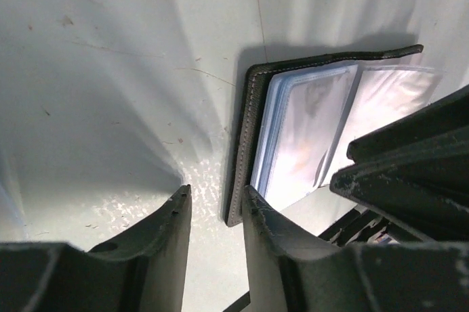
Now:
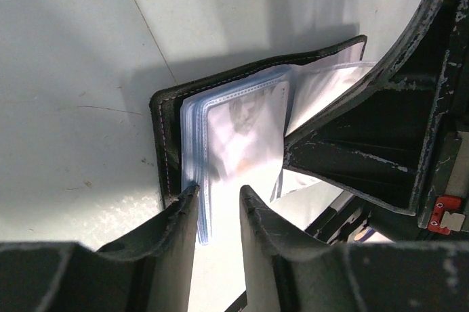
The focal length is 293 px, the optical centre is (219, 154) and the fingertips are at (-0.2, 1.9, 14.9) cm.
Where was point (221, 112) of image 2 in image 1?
[301, 91]
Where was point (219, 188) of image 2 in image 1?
[280, 166]
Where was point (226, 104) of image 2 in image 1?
[305, 85]
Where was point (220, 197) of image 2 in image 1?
[278, 174]
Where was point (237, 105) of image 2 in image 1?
[312, 88]
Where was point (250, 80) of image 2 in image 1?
[324, 69]
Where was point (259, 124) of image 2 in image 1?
[324, 108]
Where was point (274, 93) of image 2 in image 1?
[340, 81]
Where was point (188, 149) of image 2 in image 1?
[267, 122]
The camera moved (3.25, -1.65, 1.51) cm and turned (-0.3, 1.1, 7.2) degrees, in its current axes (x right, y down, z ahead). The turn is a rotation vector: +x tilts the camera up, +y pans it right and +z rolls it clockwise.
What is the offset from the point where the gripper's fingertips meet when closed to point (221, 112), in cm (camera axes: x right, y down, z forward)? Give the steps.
Match in image 1: (301, 91)
Lens distortion: small
With the camera's turn undone = (301, 91) rotated by (0.3, -1.1, -7.2) degrees = (286, 80)
Disparity in x = 286 - 221 = 65 px
Pixels from centre = 286 - 219 = 67 px
Depth = (focal length * move right - pixels from centre * move ahead) / disparity = (293 * 3.25 - 67 * 1.51) / 65 = (952.25 - 101.17) / 65 = 851.08 / 65 = 13.1 cm
Right of the camera = (x - centre x) * depth / focal length = (221 - 219) * 13.1 / 293 = 0.1 cm
Down from the camera = (y - centre y) * depth / focal length = (112 - 154) * 13.1 / 293 = -1.9 cm
Offset = (right, down, depth) - fingertips = (0.1, -1.9, 13.1) - (-0.2, 1.9, 14.9) = (0.3, -3.8, -1.8) cm
Would closing now pinch that exact spot? no
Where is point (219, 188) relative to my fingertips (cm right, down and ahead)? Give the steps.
Match in image 1: (280, 166)
Lens distortion: small
With the camera's turn undone = (280, 166) rotated by (0.3, -1.1, -7.2) degrees = (275, 157)
Disparity in x = 275 - 219 = 56 px
Pixels from centre = 275 - 219 = 56 px
Depth = (focal length * move right - pixels from centre * move ahead) / disparity = (293 * 3.25 - 56 * 1.51) / 56 = (952.25 - 84.56) / 56 = 867.69 / 56 = 15.5 cm
Right of the camera = (x - centre x) * depth / focal length = (219 - 219) * 15.5 / 293 = 0.0 cm
Down from the camera = (y - centre y) * depth / focal length = (188 - 154) * 15.5 / 293 = 1.8 cm
Offset = (right, down, depth) - fingertips = (0.0, 1.8, 15.5) - (-0.2, 1.9, 14.9) = (0.2, -0.1, 0.6) cm
Would closing now pinch that exact spot? yes
